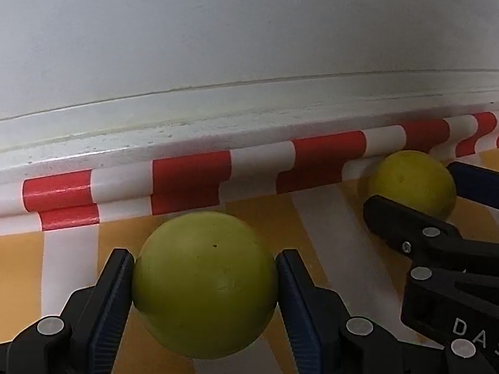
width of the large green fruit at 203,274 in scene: 1.6 in.
